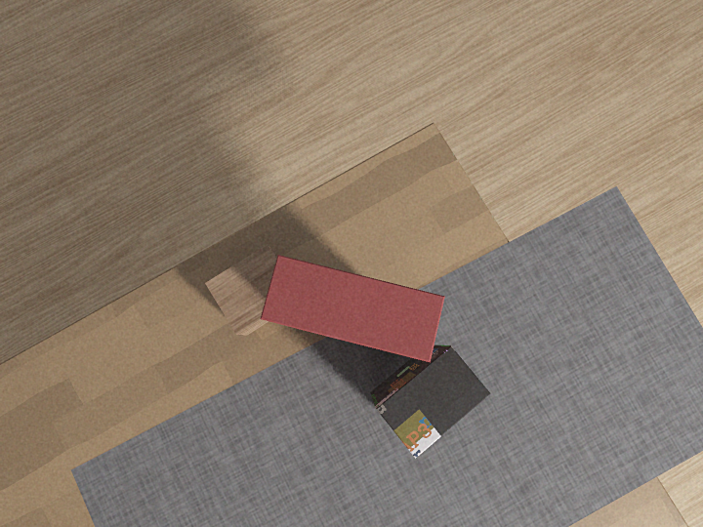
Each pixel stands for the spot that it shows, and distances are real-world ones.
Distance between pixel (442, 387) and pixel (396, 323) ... 13.5 centimeters
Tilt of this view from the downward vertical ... 8°
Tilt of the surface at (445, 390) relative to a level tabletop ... 0°
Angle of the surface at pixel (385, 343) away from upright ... 90°
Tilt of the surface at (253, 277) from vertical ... 90°
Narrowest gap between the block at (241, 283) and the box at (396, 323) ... 0.6 centimeters
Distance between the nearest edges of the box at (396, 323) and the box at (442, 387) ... 1.5 centimeters
